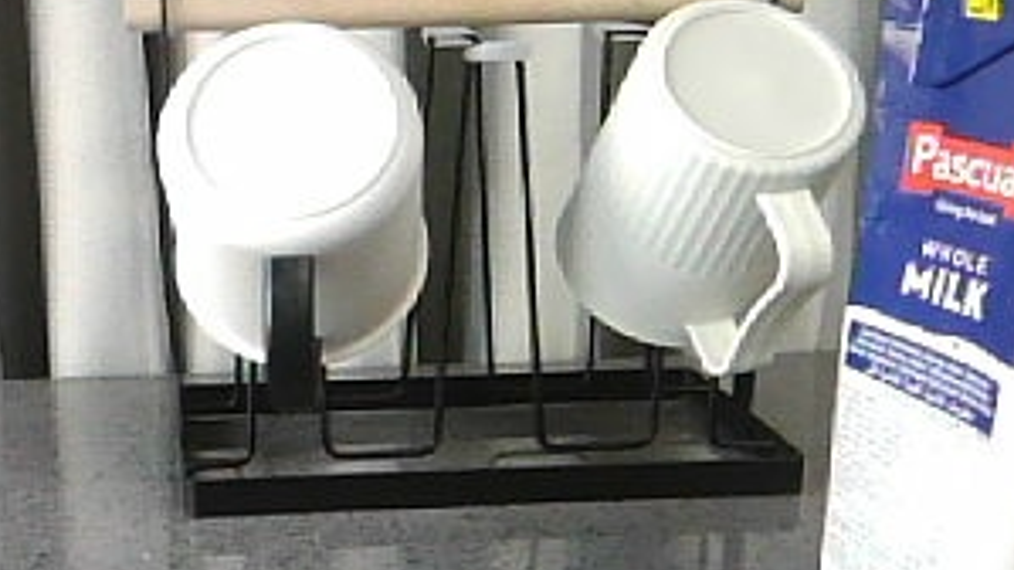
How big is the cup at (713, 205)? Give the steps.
Actual size ≈ 11.8 cm
Endpoints: (649, 342), (802, 20)
Apparent size = sqrt((802 - 649)^2 + (342 - 20)^2) = 357 px
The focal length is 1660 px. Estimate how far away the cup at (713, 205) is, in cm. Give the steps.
Distance from the camera = focal length * actual size / apparent size = 1660 * 11.8 / 357 = 54.9 cm
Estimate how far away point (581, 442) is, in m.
0.632
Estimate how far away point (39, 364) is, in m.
0.798
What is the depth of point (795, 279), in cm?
52.2
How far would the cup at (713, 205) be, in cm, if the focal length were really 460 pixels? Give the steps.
Distance from the camera = focal length * actual size / apparent size = 460 * 11.8 / 357 = 15.2 cm
